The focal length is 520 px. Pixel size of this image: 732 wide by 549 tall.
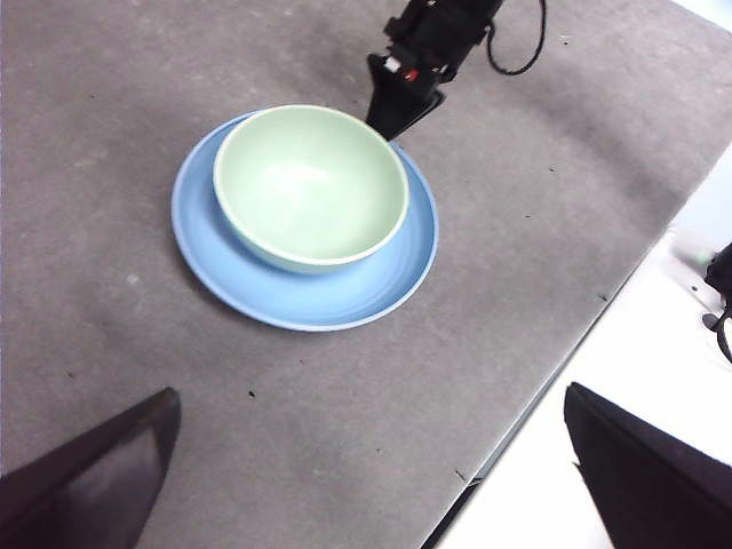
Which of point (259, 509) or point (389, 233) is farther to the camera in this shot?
point (389, 233)

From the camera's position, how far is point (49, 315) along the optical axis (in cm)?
38.4

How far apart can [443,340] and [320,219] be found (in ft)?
0.473

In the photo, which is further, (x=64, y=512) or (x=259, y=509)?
(x=259, y=509)

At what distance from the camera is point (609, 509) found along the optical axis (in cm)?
10.2

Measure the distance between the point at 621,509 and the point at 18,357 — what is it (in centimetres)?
39.7

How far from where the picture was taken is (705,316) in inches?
18.74

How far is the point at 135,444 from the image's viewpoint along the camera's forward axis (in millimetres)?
102

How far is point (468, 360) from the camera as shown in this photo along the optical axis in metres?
0.417

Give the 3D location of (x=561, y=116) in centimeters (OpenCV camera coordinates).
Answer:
(22.2, -18.9, 62.1)

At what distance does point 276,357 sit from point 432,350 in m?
0.124

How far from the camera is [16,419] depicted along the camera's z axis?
34.1cm

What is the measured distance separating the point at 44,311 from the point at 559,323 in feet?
1.345

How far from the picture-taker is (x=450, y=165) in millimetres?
541

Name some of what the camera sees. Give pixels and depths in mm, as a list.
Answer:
- bowl [310, 184]: 451 mm
- plate [333, 297]: 410 mm

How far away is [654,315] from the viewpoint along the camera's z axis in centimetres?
47.0

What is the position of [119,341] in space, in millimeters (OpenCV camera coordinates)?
(-186, 48, 381)

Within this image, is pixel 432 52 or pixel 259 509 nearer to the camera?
pixel 259 509
